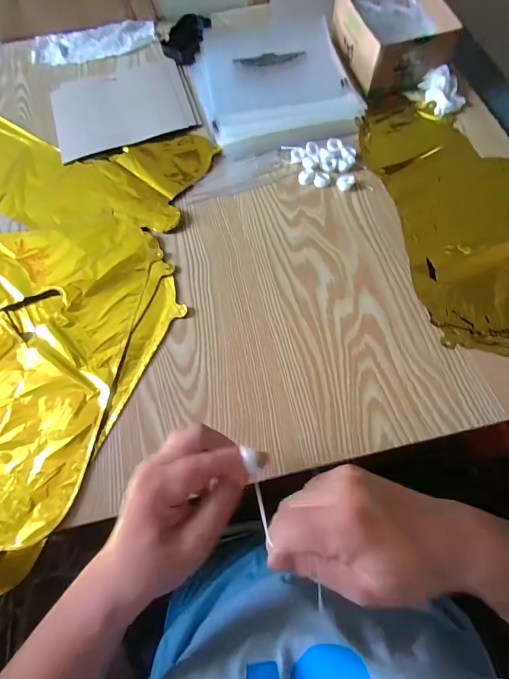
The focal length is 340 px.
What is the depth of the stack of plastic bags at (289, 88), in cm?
52.9
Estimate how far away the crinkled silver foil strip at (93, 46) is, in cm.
59.6
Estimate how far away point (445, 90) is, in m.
0.492
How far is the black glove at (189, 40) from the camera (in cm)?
57.3
